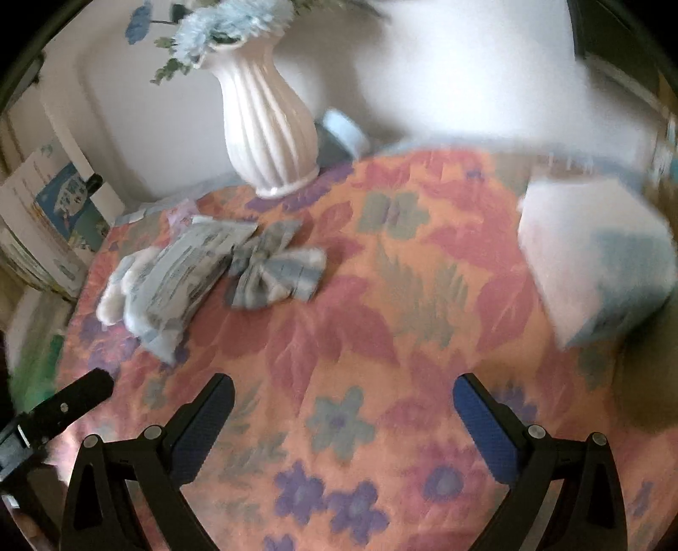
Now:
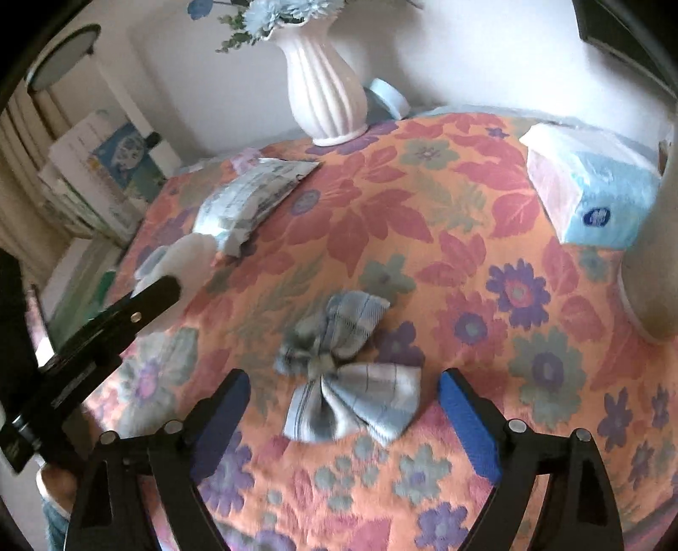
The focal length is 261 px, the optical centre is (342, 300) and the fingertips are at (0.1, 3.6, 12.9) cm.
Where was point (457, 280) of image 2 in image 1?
[430, 424]
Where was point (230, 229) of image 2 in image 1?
[159, 331]
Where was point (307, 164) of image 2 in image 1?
[244, 229]
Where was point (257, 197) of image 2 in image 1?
[186, 284]
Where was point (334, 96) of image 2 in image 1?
[277, 136]
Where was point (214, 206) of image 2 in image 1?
[140, 293]
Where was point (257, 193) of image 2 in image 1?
[185, 280]
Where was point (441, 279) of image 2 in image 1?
[410, 424]
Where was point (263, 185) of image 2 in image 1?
[192, 267]
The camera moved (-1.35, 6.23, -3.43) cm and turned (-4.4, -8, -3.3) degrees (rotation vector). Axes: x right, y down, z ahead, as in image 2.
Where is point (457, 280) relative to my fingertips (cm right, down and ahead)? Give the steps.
In image 1: (430, 424)
Lens distortion: too large to triangulate
Estimated depth ≈ 13.6 cm
Right of the camera ≈ 6.5 cm
Down from the camera ≈ -1.1 cm
From the fingertips = (right, down, depth) - fingertips = (6.5, -1.1, 13.6) - (0.1, 3.6, 12.9) = (6.4, -4.7, 0.7) cm
Between the fingers? no
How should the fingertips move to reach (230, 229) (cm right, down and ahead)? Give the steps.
In image 1: (159, 331)
Lens distortion: too large to triangulate
Estimated depth ≈ 19.8 cm
Right of the camera ≈ -9.3 cm
Down from the camera ≈ -5.9 cm
From the fingertips = (right, down, depth) - fingertips = (-9.3, -5.9, 19.8) - (0.1, 3.6, 12.9) = (-9.4, -9.5, 6.9) cm
Between the fingers? no
